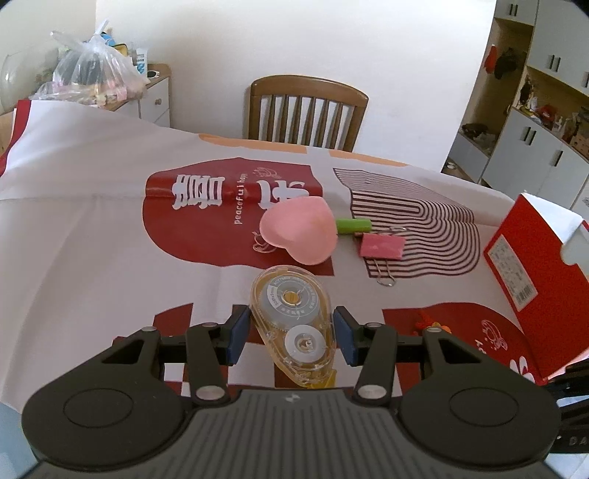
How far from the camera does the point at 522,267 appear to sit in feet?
0.826

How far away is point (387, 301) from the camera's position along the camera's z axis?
0.248m

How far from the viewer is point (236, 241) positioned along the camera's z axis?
0.887 feet

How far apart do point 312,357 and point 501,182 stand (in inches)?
104.90

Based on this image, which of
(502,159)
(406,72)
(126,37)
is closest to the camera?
(126,37)

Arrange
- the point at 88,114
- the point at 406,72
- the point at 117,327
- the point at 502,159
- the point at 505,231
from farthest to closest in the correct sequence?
1. the point at 502,159
2. the point at 406,72
3. the point at 88,114
4. the point at 505,231
5. the point at 117,327

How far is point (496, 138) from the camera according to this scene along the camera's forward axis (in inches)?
80.45

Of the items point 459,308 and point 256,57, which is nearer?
point 459,308

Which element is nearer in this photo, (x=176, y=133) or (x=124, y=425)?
(x=124, y=425)

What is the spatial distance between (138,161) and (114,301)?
247mm

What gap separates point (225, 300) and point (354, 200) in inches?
8.16

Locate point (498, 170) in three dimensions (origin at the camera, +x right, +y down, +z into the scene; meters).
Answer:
(1.900, -0.689, 1.931)

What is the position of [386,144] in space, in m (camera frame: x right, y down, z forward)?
(0.431, -0.458, 1.136)

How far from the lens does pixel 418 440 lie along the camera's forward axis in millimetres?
41

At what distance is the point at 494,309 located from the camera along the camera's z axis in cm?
25.6

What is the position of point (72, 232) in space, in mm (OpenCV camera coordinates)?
(-251, -15, 242)

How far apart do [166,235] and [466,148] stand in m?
3.056

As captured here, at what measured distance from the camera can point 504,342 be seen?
0.221 metres

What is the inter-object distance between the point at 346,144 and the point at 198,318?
104.7 cm

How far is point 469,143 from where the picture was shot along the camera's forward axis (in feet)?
7.564

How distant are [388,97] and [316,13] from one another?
456mm

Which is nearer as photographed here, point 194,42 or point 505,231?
point 505,231

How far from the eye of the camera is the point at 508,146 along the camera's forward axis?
5.763 feet
